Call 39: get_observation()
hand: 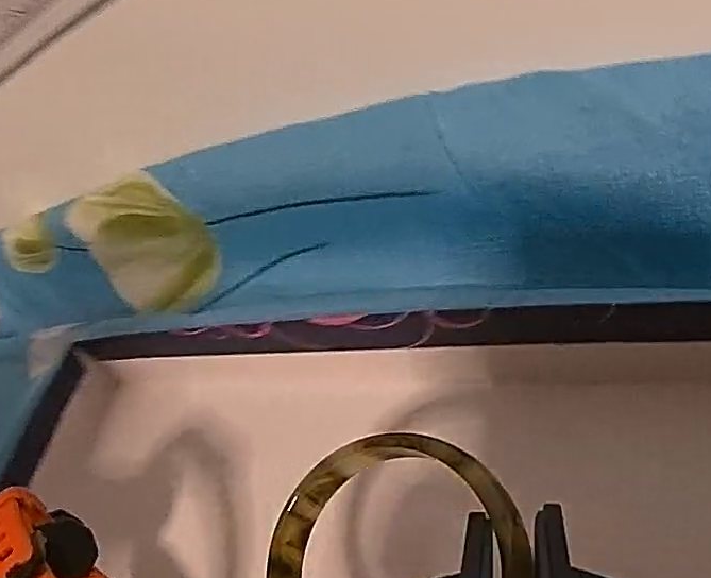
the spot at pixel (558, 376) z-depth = 6.6 in
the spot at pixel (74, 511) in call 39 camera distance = 9.6 in
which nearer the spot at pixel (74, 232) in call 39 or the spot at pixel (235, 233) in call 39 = the spot at pixel (235, 233) in call 39
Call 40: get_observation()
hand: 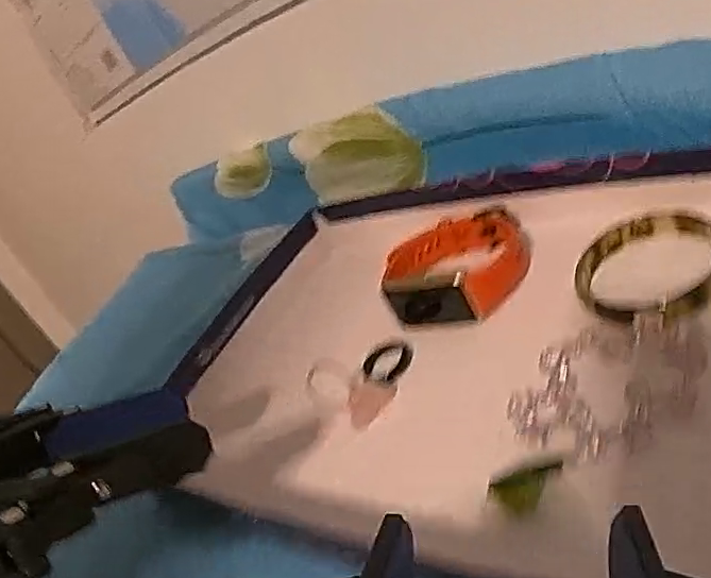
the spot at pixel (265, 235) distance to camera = 19.4 in
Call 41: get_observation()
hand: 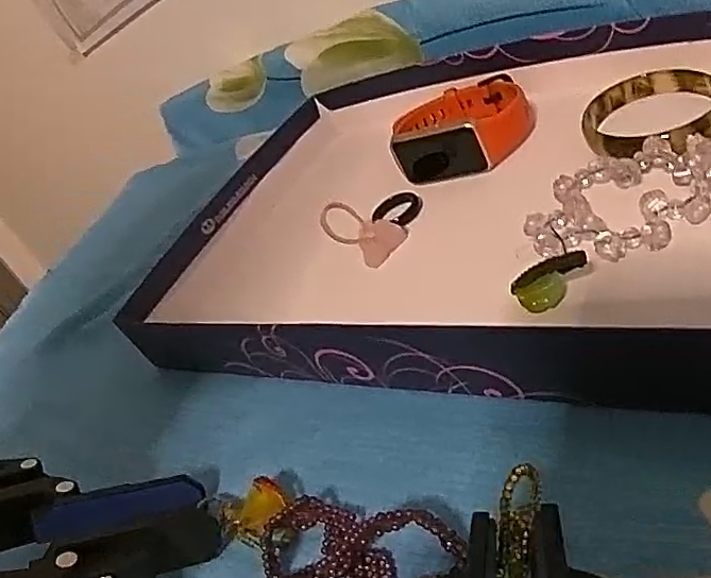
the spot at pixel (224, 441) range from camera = 9.2 in
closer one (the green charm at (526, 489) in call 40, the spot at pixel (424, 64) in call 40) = the green charm at (526, 489) in call 40
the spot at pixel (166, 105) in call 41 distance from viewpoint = 25.2 in
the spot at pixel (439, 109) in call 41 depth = 12.5 in
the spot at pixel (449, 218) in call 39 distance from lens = 9.4 in
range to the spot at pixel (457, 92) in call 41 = 12.3 in
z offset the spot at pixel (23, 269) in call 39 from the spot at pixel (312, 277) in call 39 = 6.1 in
